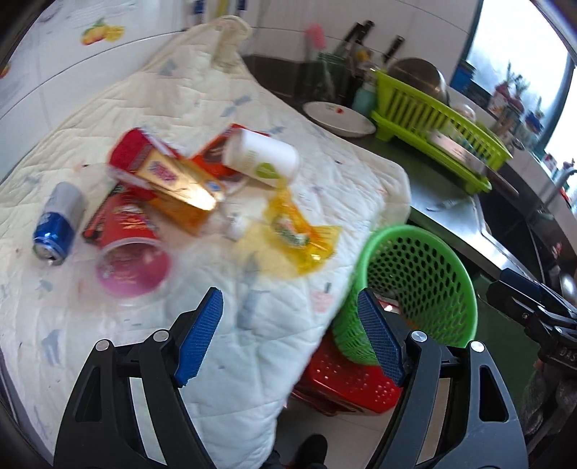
Of pixel (183, 57) and pixel (355, 385), nearest the camera position is pixel (183, 57).
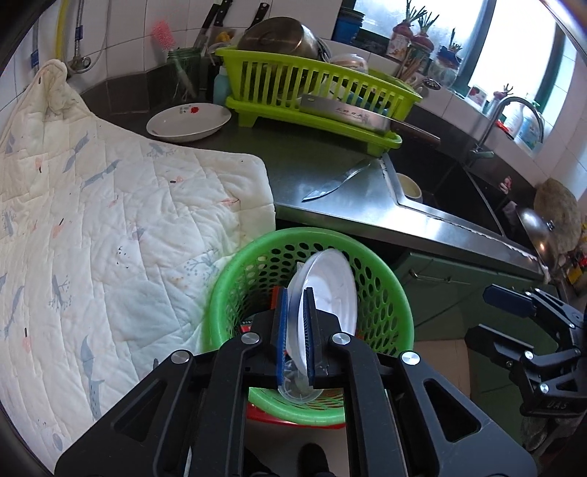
Of pixel (277, 251) and pixel (164, 90), nearest the camera position is pixel (277, 251).
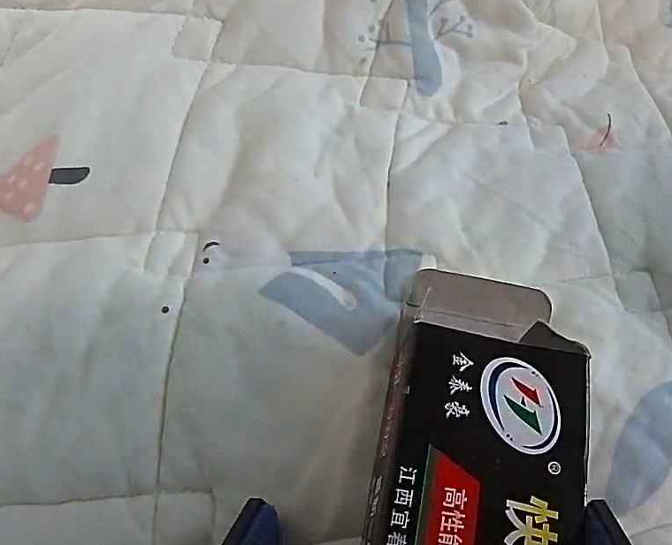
Of pixel (406, 250) and pixel (294, 377), nearest the camera position is pixel (294, 377).
